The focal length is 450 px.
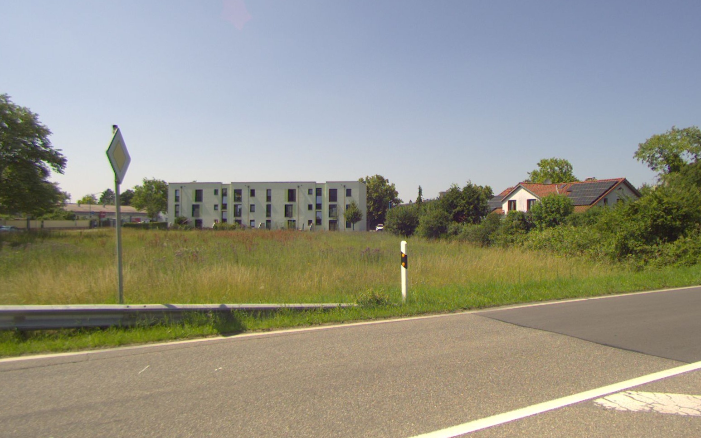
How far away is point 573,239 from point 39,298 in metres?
25.0

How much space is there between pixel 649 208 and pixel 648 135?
54.1 ft

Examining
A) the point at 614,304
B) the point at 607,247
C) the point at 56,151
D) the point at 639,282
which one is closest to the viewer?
the point at 614,304

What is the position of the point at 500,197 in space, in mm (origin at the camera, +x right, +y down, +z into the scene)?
(19190, -2659, 55907)

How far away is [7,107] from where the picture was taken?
1853 inches

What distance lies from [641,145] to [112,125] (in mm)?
36737

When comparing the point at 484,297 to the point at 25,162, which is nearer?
the point at 484,297

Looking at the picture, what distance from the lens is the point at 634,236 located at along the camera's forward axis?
20.8 metres

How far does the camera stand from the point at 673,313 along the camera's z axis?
22.4 feet

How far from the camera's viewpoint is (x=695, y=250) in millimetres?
17369

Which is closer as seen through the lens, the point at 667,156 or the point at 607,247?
the point at 607,247

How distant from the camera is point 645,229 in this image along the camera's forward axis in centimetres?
2068

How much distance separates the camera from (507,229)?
39.4 m

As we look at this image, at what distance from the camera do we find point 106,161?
657 centimetres

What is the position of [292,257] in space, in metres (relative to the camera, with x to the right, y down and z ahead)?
(-2.84, 1.82, 22.19)

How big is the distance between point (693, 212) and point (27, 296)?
2639 centimetres

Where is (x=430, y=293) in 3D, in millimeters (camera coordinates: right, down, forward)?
(1562, 1393, 8684)

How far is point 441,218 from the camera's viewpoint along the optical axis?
159 ft

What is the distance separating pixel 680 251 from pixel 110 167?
21.1m

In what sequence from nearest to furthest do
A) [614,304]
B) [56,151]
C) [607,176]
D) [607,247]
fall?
1. [614,304]
2. [607,247]
3. [607,176]
4. [56,151]

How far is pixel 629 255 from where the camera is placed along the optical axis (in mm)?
20679

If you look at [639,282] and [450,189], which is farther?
[450,189]

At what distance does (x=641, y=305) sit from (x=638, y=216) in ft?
51.5
